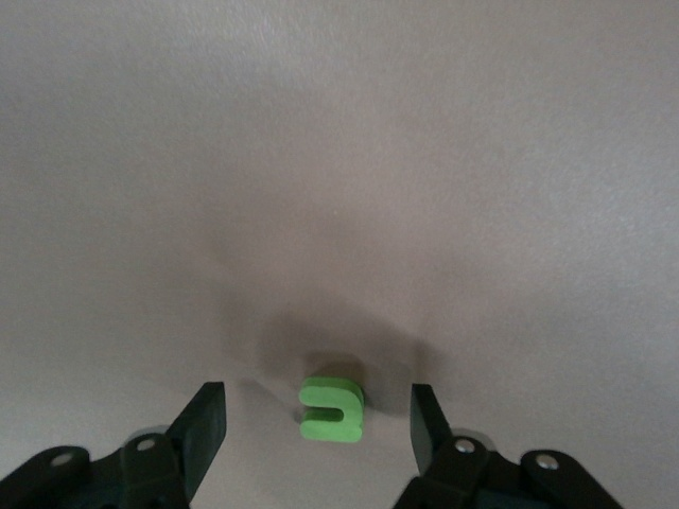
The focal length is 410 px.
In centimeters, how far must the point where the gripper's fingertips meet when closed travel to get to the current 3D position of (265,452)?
2.9

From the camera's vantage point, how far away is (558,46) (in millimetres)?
126

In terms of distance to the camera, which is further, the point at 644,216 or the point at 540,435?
the point at 540,435

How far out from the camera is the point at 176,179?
148mm

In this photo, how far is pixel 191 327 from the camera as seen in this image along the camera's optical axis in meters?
0.160

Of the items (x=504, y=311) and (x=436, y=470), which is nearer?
(x=436, y=470)

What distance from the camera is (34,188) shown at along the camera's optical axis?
0.506 feet

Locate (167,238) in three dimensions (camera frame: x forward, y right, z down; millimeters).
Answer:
(153, -66, -8)

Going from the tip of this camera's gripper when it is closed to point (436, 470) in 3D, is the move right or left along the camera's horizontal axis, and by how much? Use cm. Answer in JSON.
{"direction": "right", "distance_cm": 3.3}

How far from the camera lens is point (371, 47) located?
13.2 centimetres

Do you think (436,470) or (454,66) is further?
(454,66)

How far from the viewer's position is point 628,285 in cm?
14.0

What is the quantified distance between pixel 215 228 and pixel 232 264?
1.5 centimetres

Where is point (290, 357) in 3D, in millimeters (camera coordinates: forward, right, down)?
(159, -20, 38)

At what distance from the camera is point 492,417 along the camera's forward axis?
156mm

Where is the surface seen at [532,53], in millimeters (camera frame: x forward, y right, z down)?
(128, 59, -64)

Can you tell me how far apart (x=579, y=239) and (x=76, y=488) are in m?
0.163

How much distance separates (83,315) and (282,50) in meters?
0.128

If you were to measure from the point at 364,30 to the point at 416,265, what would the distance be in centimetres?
8.0

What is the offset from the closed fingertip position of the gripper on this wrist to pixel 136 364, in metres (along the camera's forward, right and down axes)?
(0.002, -0.074, -0.019)

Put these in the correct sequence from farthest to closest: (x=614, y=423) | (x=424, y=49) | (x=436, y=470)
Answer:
(x=614, y=423) → (x=424, y=49) → (x=436, y=470)

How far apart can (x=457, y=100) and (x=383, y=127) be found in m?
0.025

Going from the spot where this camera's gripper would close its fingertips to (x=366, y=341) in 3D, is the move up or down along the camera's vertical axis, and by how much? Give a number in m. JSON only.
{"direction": "up", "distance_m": 0.031}

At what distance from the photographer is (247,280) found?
0.504 ft

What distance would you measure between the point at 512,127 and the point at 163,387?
0.538ft

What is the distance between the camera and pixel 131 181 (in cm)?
15.0

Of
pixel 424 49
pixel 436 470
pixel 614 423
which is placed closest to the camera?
pixel 436 470
